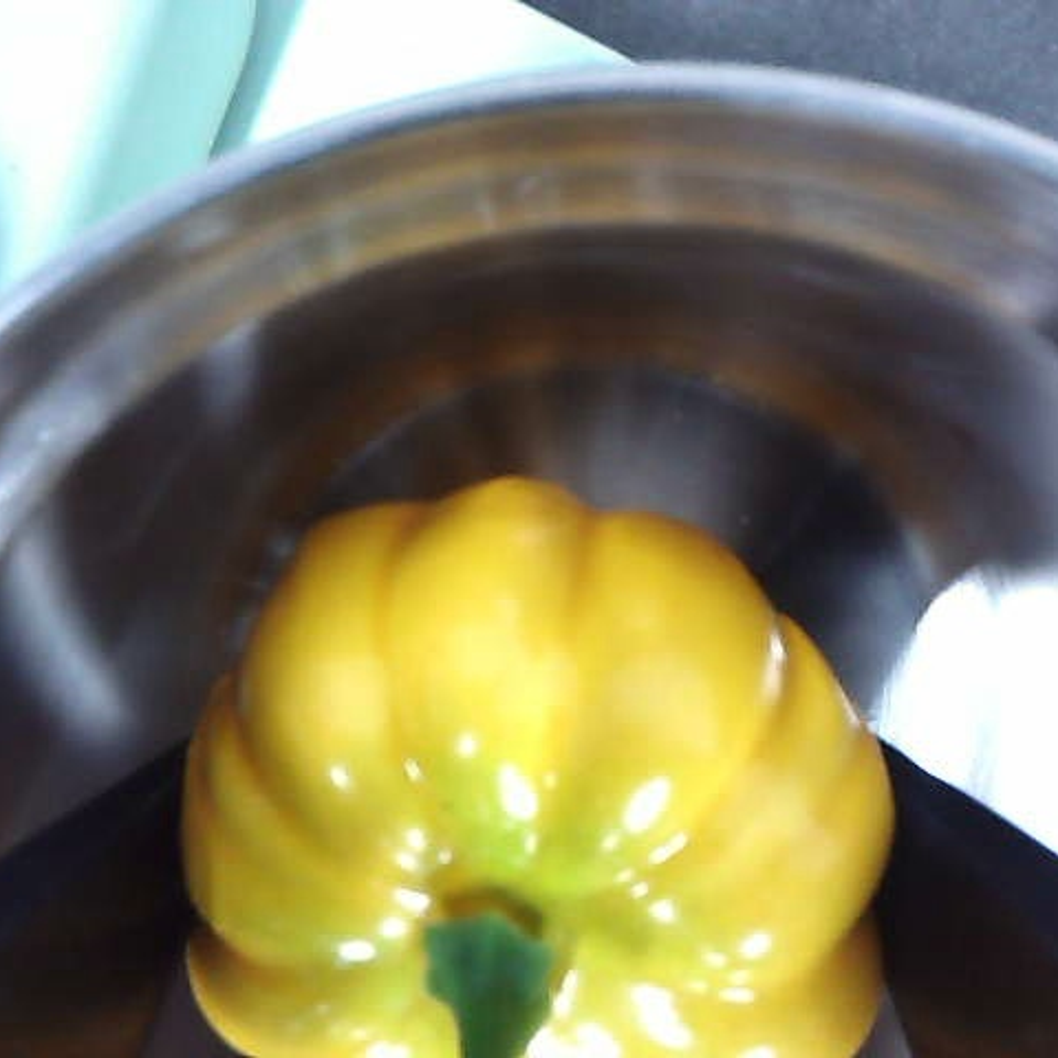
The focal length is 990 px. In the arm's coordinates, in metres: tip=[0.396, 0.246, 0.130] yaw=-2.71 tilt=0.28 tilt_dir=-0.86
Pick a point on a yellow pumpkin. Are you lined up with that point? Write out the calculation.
Yellow pumpkin: pixel (530, 706)
Going straight down, the gripper lands at: (532, 765)
Gap right in the image ≈ 0.002 m
Gap up in the image ≈ 0.019 m
Image right, in the arm's axes = (cos(yaw), sin(yaw)) = (cos(-2.71), sin(-2.71)) = (-0.908, -0.418)
Image up, in the arm's axes = (-sin(yaw), cos(yaw)) = (0.418, -0.908)
Move = gap right * image right + gap up * image up = 0.002 * (-0.908, -0.418) + 0.019 * (0.418, -0.908) = (0.006, -0.018) m
Target = tip + move = (0.396, 0.246) + (0.006, -0.018) = (0.402, 0.228) m
Length of the move = sqrt(0.006^2 + (-0.018)^2) = 0.019 m
Lined up (within 0.02 m)? 0.019 < 0.02, so yes
